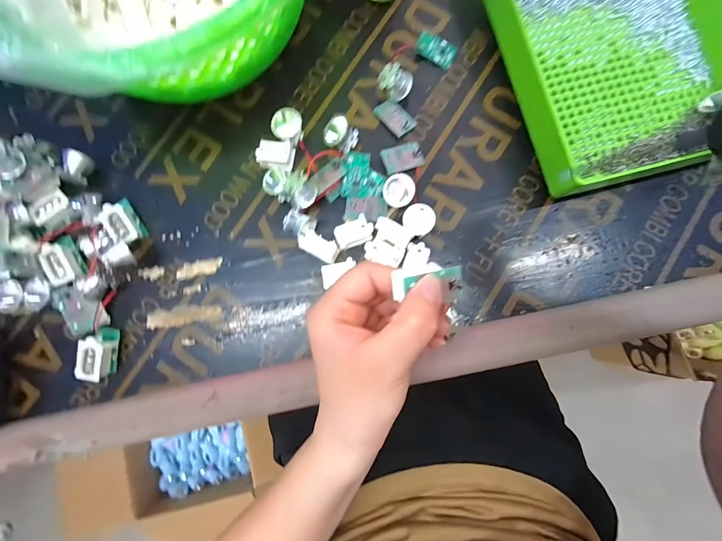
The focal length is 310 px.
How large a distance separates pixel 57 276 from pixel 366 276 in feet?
0.784

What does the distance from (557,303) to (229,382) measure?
0.828 ft

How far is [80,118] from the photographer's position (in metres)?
0.267

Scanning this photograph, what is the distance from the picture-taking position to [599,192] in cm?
24.7

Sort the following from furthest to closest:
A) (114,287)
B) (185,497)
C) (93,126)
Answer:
1. (185,497)
2. (93,126)
3. (114,287)

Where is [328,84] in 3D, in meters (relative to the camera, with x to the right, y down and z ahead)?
(-0.028, -0.158, 0.266)

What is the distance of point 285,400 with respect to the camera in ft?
0.745

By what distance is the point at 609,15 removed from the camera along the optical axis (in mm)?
248

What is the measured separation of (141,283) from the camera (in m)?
0.249

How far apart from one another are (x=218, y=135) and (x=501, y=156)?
0.234m

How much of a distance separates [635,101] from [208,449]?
40.37 inches

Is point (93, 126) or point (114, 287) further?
point (93, 126)

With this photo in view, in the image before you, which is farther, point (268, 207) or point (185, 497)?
point (185, 497)

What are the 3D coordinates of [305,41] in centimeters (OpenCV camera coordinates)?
(-4.7, -19.5, 26.7)

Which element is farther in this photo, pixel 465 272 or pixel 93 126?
pixel 93 126

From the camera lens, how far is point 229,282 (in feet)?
0.804

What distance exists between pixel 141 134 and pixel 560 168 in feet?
1.093

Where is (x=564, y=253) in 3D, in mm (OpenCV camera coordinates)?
(156, -13, 241)

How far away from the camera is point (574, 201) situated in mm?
247

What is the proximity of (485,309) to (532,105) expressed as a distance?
0.506 ft

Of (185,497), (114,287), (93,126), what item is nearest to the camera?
(114,287)

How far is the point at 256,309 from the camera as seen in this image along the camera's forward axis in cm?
24.2

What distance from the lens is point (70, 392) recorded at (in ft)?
0.780
